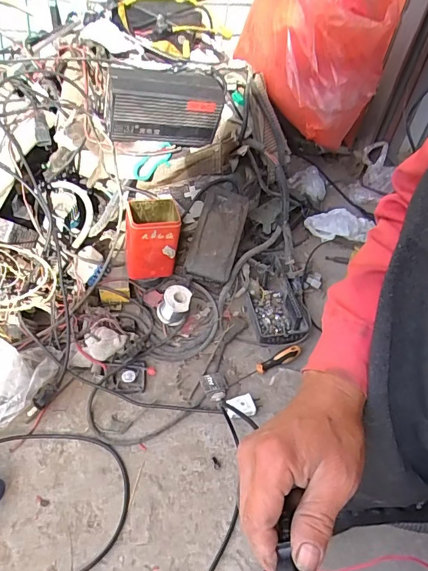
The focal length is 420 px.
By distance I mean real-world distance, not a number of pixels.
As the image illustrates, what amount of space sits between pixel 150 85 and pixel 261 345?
0.482m

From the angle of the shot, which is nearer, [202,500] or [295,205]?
[202,500]

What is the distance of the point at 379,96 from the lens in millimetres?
944

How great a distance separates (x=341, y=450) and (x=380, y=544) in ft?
1.122

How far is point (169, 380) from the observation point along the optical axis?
0.695 metres

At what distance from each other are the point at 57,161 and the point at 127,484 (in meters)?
0.557

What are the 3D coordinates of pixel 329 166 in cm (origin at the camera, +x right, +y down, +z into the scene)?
(33.1, -34.0, 119.0)

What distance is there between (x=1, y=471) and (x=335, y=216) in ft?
2.607

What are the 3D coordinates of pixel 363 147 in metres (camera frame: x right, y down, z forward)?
(0.383, -0.355, 1.068)

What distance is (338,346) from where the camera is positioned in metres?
0.359

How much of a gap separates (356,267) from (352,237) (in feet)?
1.780

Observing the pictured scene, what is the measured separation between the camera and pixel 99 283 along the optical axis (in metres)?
0.775

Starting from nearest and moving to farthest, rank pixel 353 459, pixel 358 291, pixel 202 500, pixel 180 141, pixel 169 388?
pixel 353 459 → pixel 358 291 → pixel 202 500 → pixel 169 388 → pixel 180 141

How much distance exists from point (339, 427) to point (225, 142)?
0.596m

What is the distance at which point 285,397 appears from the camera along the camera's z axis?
2.224 feet

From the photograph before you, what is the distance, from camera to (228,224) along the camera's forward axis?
0.830 meters

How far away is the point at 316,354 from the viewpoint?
0.374 meters

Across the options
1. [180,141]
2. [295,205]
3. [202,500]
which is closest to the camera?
[202,500]

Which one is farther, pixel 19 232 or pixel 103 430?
pixel 19 232

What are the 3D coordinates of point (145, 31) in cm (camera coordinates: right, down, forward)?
(-13.4, -49.7, 81.3)

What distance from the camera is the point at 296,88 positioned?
80.4 centimetres

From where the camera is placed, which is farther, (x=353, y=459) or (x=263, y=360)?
(x=263, y=360)

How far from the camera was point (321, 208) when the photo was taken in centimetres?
101.2
